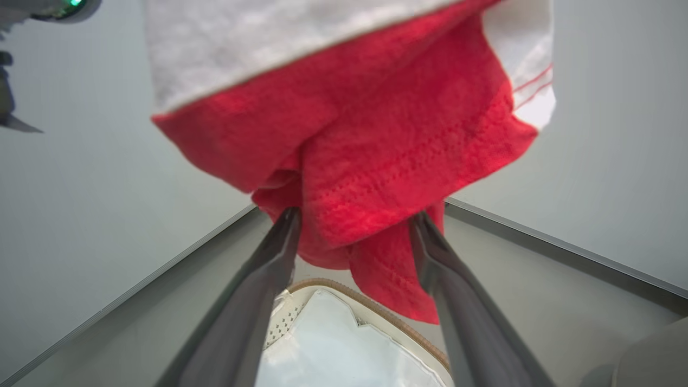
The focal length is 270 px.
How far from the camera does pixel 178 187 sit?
50.5 cm

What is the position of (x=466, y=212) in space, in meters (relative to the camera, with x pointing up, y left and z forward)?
(-0.048, -0.304, 0.652)

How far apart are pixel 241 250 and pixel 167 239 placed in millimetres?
177

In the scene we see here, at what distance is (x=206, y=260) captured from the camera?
64.5cm

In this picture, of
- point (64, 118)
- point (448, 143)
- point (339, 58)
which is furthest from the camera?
point (64, 118)

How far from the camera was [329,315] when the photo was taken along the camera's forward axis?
1.385 ft

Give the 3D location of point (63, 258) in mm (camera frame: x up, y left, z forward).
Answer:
(-102, 442, 396)

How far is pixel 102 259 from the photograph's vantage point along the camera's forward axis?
44.3cm

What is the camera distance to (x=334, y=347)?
1.389 feet

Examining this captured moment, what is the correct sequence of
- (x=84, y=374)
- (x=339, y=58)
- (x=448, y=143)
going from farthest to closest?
(x=84, y=374) → (x=448, y=143) → (x=339, y=58)

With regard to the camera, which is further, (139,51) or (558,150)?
(558,150)

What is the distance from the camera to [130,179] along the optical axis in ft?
1.426

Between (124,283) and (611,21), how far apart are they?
90.1cm

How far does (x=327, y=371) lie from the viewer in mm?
409

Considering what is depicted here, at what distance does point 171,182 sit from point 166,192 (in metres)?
0.021

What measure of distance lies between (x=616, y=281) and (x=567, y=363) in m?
0.228

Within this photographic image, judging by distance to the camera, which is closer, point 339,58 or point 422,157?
point 339,58

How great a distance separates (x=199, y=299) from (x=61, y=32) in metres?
0.507

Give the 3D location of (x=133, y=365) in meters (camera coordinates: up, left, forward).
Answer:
(-0.317, 0.388, 0.468)

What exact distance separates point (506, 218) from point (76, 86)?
802 millimetres

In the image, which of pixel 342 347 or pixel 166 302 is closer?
pixel 342 347

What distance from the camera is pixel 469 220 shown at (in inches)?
26.32

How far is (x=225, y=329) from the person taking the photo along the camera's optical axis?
0.204 feet
